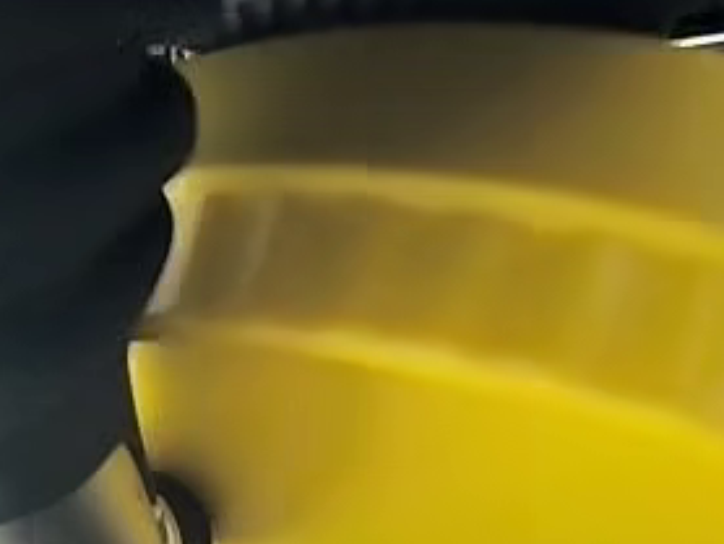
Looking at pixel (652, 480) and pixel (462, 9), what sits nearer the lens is pixel (462, 9).
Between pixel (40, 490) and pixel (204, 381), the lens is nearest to pixel (40, 490).
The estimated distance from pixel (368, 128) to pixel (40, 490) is 0.046 m.
